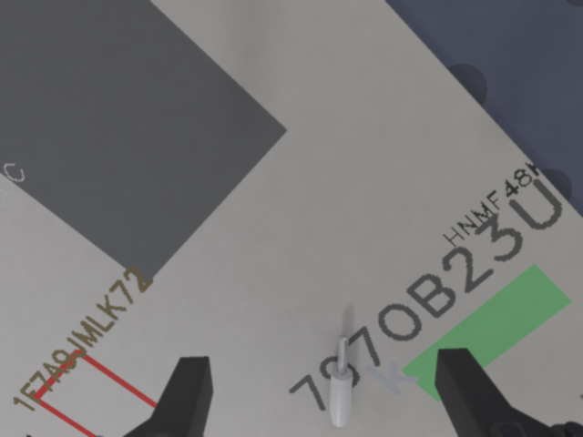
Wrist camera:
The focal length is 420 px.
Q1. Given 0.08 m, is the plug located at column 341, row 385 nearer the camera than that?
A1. No

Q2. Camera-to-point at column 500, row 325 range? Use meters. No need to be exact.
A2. 0.17 m

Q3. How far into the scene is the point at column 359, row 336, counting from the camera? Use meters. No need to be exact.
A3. 0.17 m

